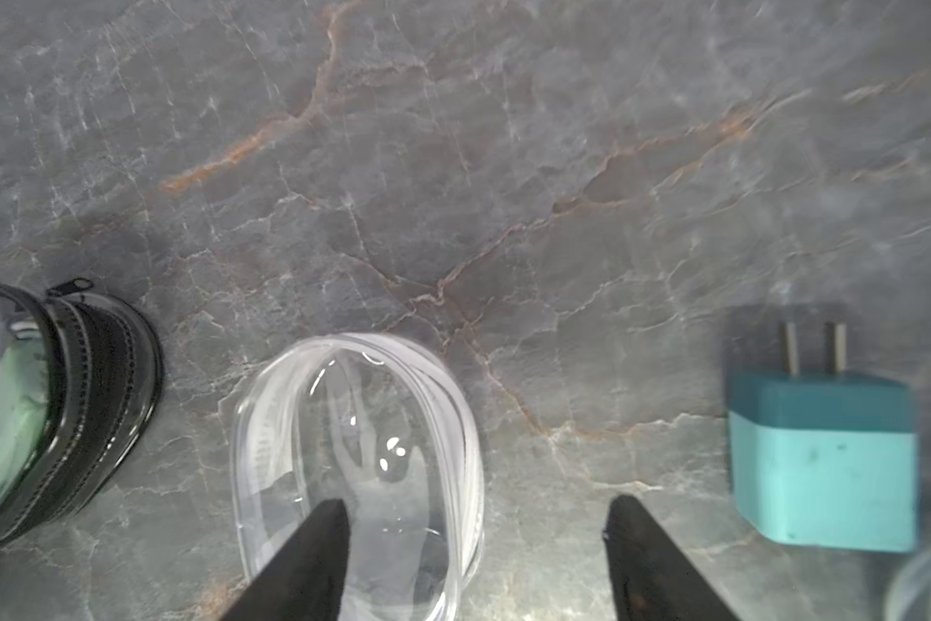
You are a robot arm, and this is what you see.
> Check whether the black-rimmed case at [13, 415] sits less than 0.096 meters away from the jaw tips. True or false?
false
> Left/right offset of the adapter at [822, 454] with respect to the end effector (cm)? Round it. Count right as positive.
10
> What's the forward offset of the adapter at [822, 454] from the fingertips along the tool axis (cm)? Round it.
3
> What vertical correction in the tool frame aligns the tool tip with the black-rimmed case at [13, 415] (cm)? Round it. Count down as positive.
2
